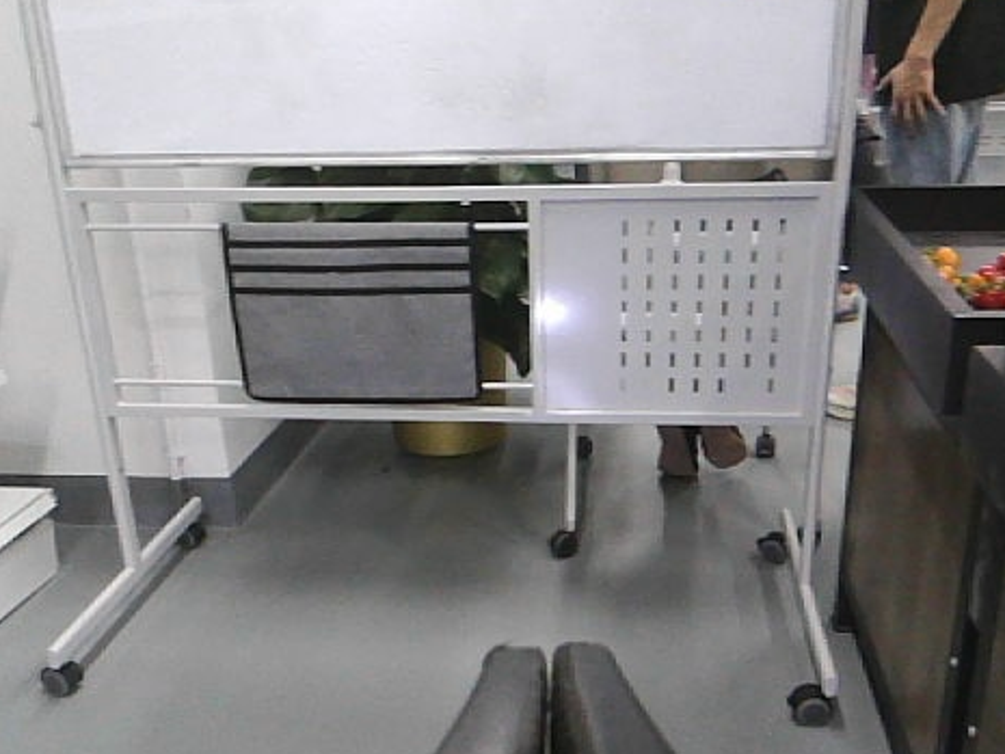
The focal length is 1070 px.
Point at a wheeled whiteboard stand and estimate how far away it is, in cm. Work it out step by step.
Location: (679, 294)
Opposite edges: (85, 347), (828, 347)
Size in pixels = 828 - 85 = 743 px
True size: about 121.5 cm
Depth = focal length * true size / size in pixels = 1070 * 121.5 / 743 = 175.0 cm
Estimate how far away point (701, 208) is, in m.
1.611
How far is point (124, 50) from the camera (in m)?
1.613
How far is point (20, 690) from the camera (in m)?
1.787
